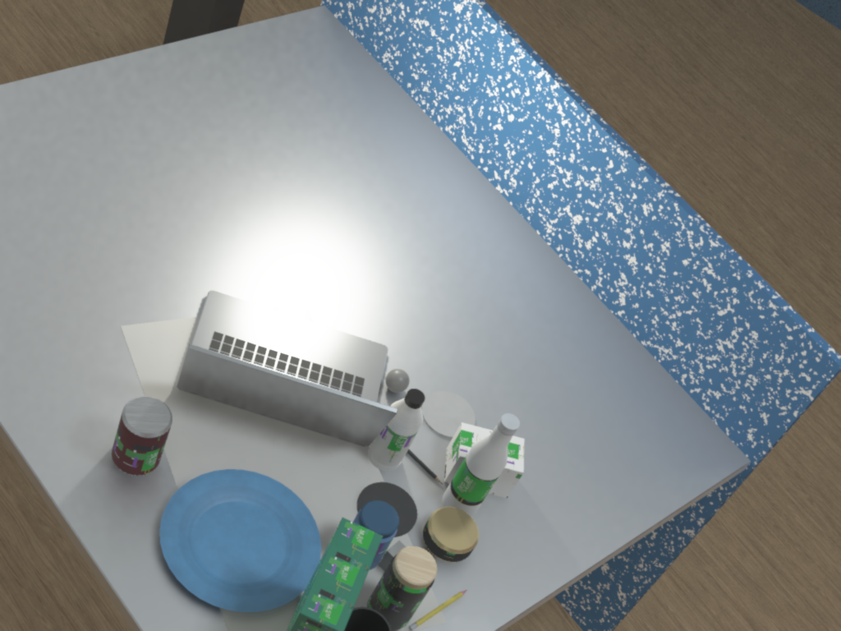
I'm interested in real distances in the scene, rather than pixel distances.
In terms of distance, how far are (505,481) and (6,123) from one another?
1089 mm

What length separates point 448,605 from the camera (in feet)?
6.91

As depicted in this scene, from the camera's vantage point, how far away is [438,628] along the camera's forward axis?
208.2cm

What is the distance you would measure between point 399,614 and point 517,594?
0.787ft

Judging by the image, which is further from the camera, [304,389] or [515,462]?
[515,462]

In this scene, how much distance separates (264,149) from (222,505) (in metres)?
0.81

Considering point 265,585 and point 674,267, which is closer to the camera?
point 265,585

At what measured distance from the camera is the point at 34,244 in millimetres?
2310

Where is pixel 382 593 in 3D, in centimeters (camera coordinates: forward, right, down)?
(200.3, -5.5, 40.2)

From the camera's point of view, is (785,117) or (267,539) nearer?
(267,539)

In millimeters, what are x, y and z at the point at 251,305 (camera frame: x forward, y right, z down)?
(2358, -288, -17)

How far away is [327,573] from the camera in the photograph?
1.82 m

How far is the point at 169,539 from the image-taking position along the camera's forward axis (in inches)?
79.51

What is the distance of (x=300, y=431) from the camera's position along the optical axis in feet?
7.33

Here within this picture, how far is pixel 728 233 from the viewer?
4105mm

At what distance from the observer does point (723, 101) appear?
4.55 meters

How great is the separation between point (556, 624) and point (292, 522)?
1.10 metres
